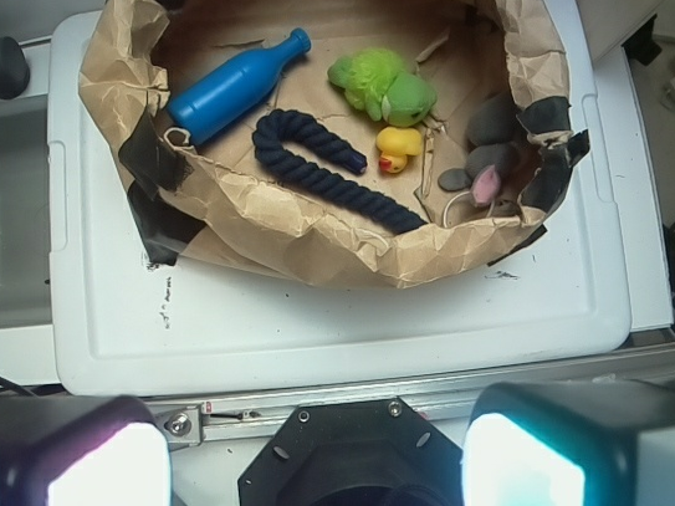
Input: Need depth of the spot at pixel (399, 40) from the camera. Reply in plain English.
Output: Roughly 32.3 cm.
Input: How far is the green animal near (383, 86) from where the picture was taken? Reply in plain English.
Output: Close to 29.4 cm.
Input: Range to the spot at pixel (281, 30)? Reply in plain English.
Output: It's roughly 31.6 cm from the lens.
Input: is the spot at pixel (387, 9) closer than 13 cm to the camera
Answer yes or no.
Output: No.
